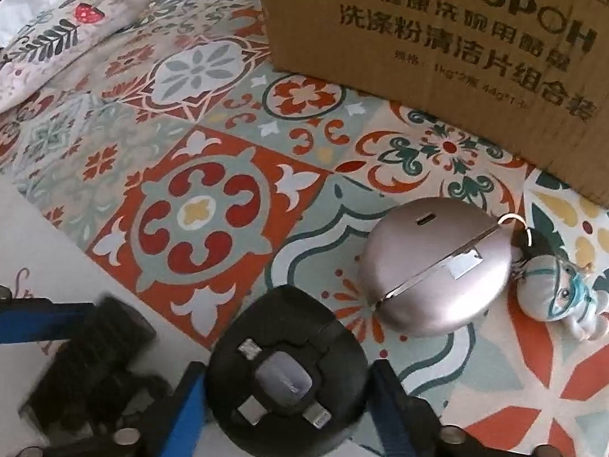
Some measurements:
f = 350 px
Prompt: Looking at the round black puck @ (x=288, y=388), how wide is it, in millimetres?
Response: About 51 millimetres, judging by the image.

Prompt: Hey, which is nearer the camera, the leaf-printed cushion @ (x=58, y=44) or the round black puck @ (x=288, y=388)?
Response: Looks like the round black puck.

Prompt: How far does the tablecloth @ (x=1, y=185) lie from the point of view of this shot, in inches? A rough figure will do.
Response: Around 8 inches.

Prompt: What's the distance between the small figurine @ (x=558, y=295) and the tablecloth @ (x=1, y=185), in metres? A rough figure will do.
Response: About 0.36 metres.

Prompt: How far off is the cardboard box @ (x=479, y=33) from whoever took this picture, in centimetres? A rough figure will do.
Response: 11 centimetres or so.

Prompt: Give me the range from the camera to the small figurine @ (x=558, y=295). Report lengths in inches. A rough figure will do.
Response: It's roughly 4 inches from the lens.

